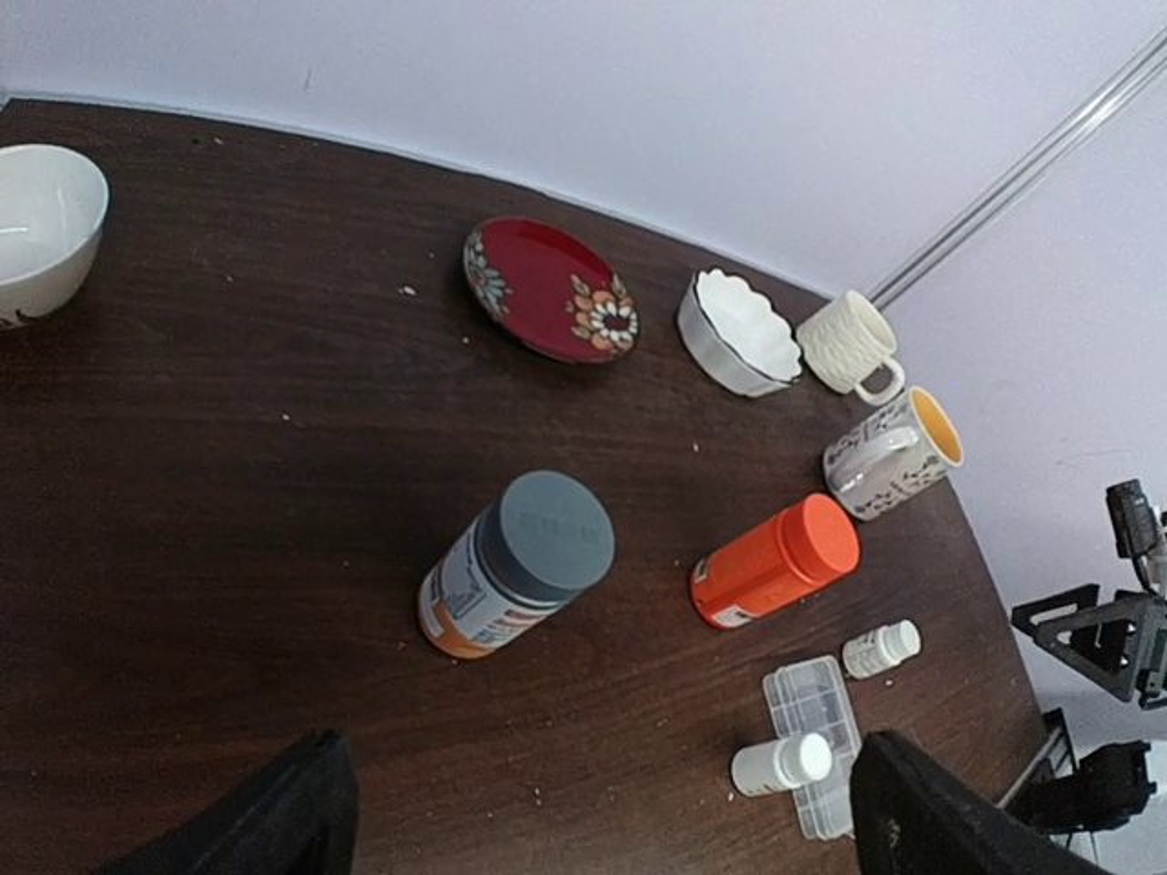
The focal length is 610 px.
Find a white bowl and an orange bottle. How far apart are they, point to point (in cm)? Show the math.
White bowl: at (752, 332), depth ≈ 61.2 cm
Orange bottle: at (805, 547), depth ≈ 33.2 cm
Gap in the image plane ≈ 18.4 cm
Depth gap = 61.2 - 33.2 = 28.0 cm
Straight-line distance = √(gap in the image plane² + depth gap²) = √(18.4² + 28.0²) = 33.5 cm
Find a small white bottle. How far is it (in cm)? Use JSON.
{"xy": [788, 764], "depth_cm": 31.2}
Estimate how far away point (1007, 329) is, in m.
0.767
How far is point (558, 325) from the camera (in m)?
0.464
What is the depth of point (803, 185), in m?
0.688
